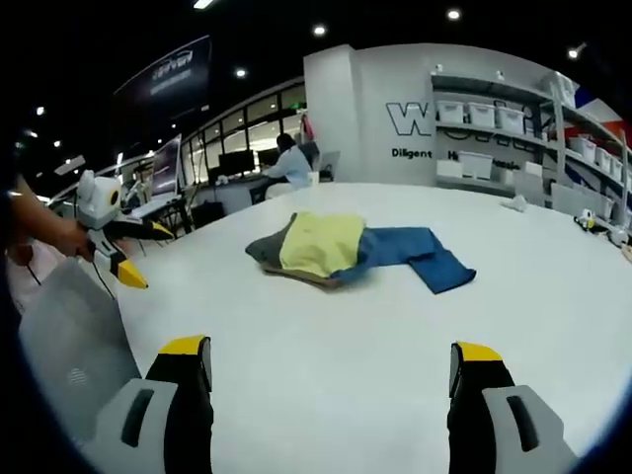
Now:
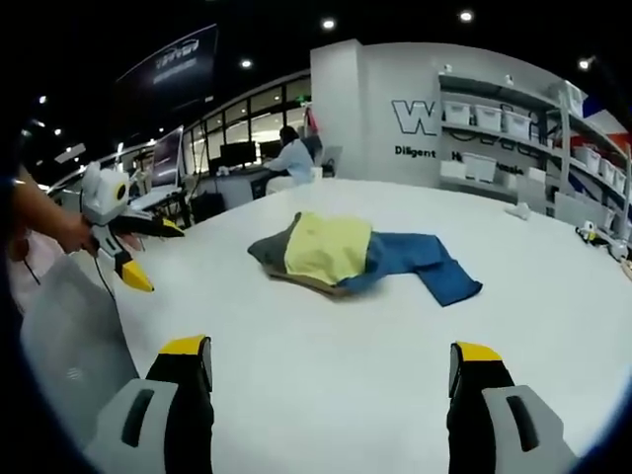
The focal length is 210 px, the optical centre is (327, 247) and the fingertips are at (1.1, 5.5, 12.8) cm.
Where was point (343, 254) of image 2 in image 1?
[336, 248]
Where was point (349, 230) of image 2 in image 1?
[342, 226]
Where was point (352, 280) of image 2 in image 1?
[345, 271]
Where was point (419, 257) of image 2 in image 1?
[411, 248]
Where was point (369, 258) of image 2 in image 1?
[361, 251]
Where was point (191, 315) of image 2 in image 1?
[190, 315]
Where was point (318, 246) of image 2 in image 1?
[312, 242]
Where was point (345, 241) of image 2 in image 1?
[338, 236]
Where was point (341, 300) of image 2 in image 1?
[333, 291]
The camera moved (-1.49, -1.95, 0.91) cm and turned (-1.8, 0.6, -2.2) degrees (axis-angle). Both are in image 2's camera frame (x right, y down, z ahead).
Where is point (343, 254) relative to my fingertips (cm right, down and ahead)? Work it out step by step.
Match in image 1: (336, 248)
Lens distortion: small
With the camera's turn undone = (336, 248) rotated by (1.8, -0.6, 2.2) degrees = (334, 242)
Shift in y = 242 − 254 = -12 px
Pixels from centre = 242 − 247 = -5 px
Depth = (focal length × move down − pixels from centre × move ahead) ÷ shift = (210 × (-1.95) − (-5) × 0.91) ÷ (-12) = (-409.5 − (-4.55)) ÷ (-12) = -404.95 ÷ (-12) = 33.7 cm
Right of the camera = (x − centre x) × depth ÷ focal length = (343 − 327) × 33.7 ÷ 210 = 2.6 cm
Down from the camera = (y − centre y) × depth ÷ focal length = (254 − 247) × 33.7 ÷ 210 = 1.1 cm
Offset = (right, down, depth) − fingertips = (2.6, 1.1, 33.7) − (1.1, 5.5, 12.8) = (1.5, -4.4, 20.9) cm
Between the fingers? no
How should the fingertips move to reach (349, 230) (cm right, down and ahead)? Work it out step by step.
Match in image 1: (342, 226)
Lens distortion: small
With the camera's turn undone = (342, 226) rotated by (1.8, -0.6, 2.2) degrees = (341, 220)
Shift in y = 220 − 230 = -10 px
Pixels from centre = 220 − 247 = -27 px
Depth = (focal length × move down − pixels from centre × move ahead) ÷ shift = (210 × (-1.95) − (-27) × 0.91) ÷ (-10) = (-409.5 − (-24.57)) ÷ (-10) = -384.93 ÷ (-10) = 38.5 cm
Right of the camera = (x − centre x) × depth ÷ focal length = (349 − 327) × 38.5 ÷ 210 = 4.0 cm
Down from the camera = (y − centre y) × depth ÷ focal length = (230 − 247) × 38.5 ÷ 210 = -3.1 cm
Offset = (right, down, depth) − fingertips = (4.0, -3.1, 38.5) − (1.1, 5.5, 12.8) = (2.9, -8.6, 25.7) cm
Between the fingers? no
